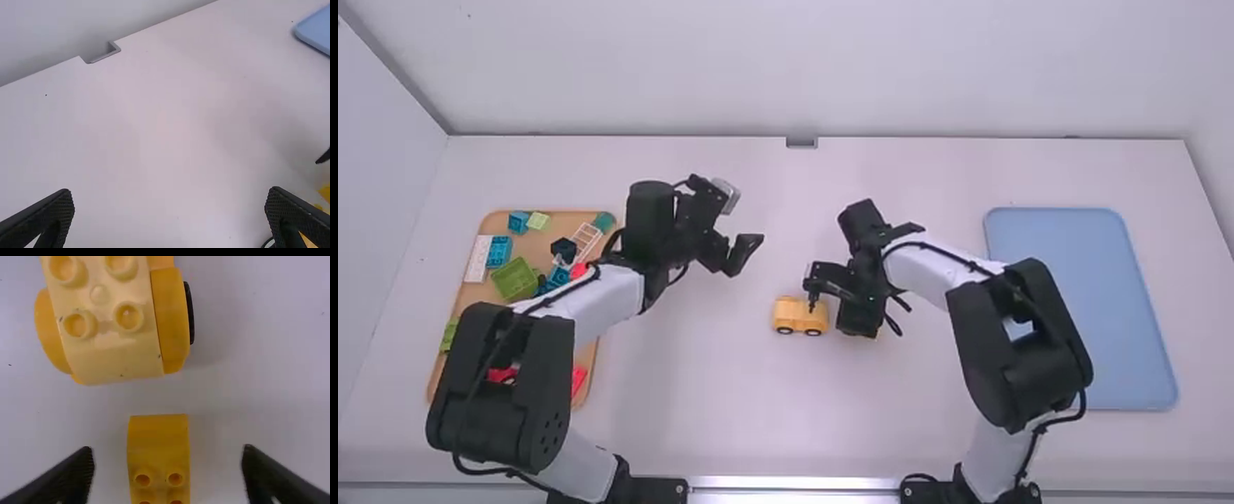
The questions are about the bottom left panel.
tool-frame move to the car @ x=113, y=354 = Left: 1.8 cm, up: 5.2 cm, back: 0.7 cm.
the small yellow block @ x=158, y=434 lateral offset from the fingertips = Left: 0.4 cm.
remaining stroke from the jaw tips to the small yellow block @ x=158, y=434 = 0.8 cm.
